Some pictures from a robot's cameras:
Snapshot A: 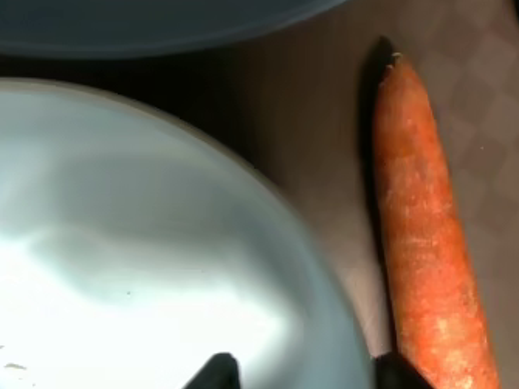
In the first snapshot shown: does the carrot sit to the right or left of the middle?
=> Right
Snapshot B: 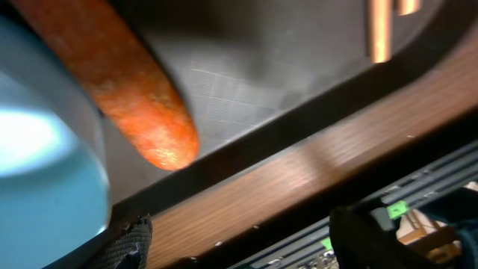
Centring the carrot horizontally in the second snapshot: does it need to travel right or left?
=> Right
